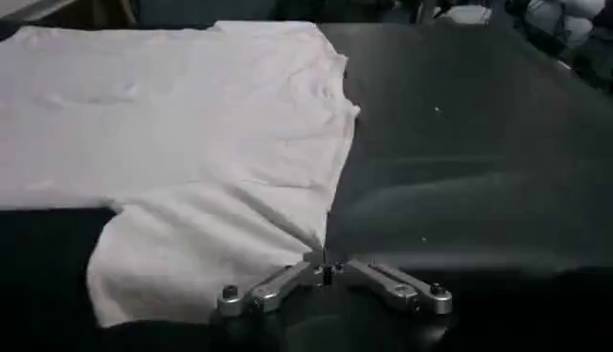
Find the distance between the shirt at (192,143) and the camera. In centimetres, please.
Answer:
35.7 centimetres, roughly.
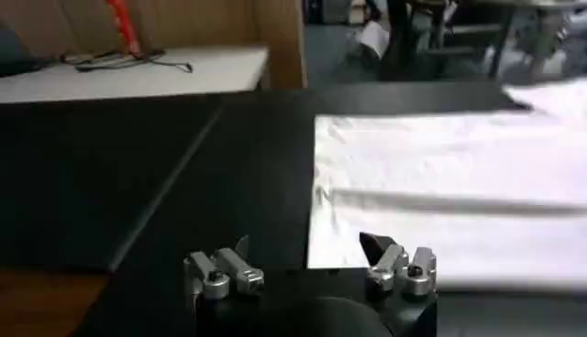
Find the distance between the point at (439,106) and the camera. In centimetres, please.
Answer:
56.4 centimetres, roughly.
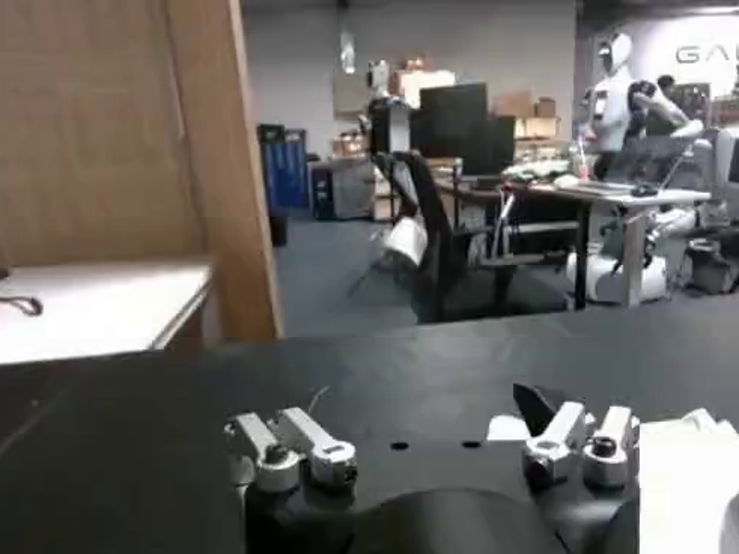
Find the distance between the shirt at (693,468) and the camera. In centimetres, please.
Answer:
31.7 centimetres, roughly.
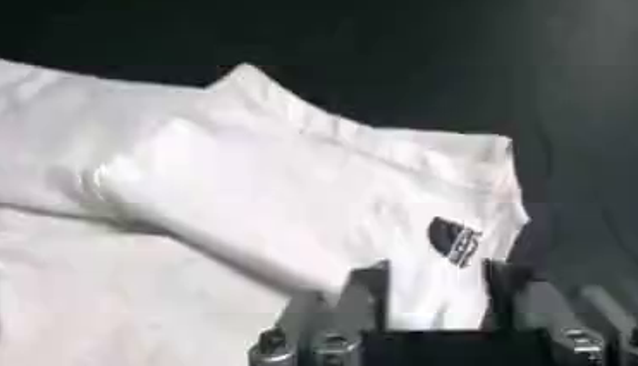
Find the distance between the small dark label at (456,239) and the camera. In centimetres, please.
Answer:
26.8 centimetres, roughly.
